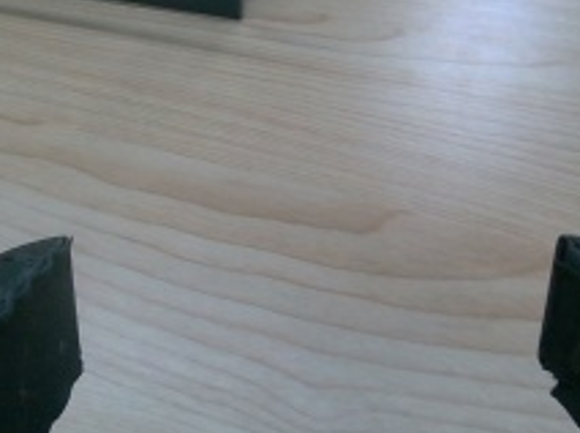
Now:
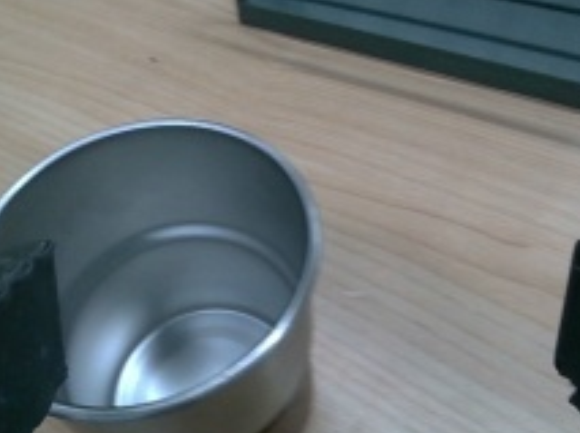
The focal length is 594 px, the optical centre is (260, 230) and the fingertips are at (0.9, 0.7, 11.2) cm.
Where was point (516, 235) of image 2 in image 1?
[31, 115]
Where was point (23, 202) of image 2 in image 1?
out of view
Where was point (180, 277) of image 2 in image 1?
out of view
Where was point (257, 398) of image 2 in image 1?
out of view
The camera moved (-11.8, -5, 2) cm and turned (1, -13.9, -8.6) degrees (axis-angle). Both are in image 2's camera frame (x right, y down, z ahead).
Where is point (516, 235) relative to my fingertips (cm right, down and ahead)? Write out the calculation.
In image 1: (31, 115)
Lens distortion: small
Without the rotation = (31, 115) rotated by (-1, 13.9, 8.6) degrees = (203, 111)
Disparity in x = 203 - 516 = -313 px
Pixels from centre = 203 - 260 = -57 px
Depth = (focal length · move right - pixels from centre · move ahead) / disparity = (594 · (-11.8) - (-57) · 2) / (-313) = (-7009.2 - (-114)) / (-313) = -6895.2 / (-313) = 22.0 cm
Right of the camera = (x - centre x) · depth / focal length = (516 - 260) · 22.0 / 594 = 9.5 cm
Down from the camera = (y - centre y) · depth / focal length = (235 - 230) · 22.0 / 594 = 0.2 cm
Offset = (right, down, depth) - fingertips = (9.5, 0.2, 22.0) - (0.9, 0.7, 11.2) = (8.6, -0.5, 10.8) cm
Between the fingers? no
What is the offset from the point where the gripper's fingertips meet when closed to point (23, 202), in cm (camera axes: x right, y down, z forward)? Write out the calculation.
In image 1: out of view, so can't triangulate
Estimated depth ≈ 14.6 cm
Right of the camera = (x - centre x) · depth / focal length = (23 - 260) · 14.6 / 594 = -5.8 cm
Down from the camera = (y - centre y) · depth / focal length = (202 - 230) · 14.6 / 594 = -0.7 cm
Offset = (right, down, depth) - fingertips = (-5.8, -0.7, 14.6) - (0.9, 0.7, 11.2) = (-6.7, -1.4, 3.4) cm
Between the fingers? no
